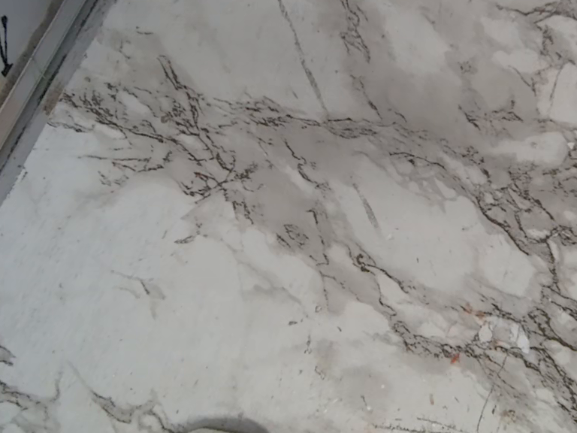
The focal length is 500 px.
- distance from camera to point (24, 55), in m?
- About 0.347 metres.
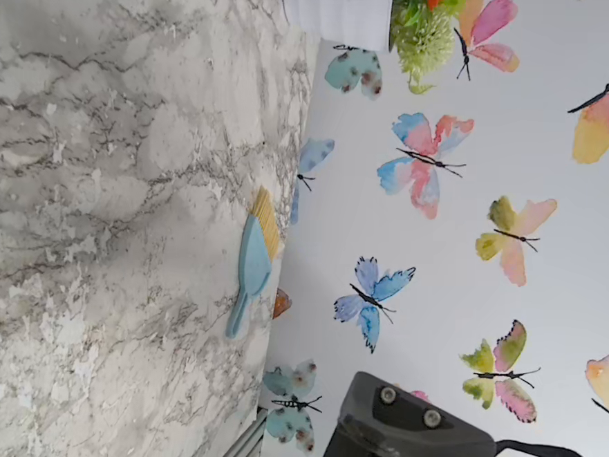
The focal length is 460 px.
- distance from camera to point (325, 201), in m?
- About 0.782 metres.
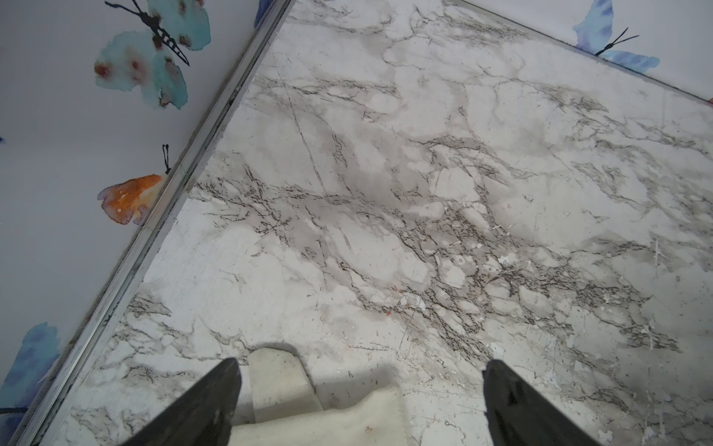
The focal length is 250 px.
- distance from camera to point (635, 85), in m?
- About 0.344 metres.
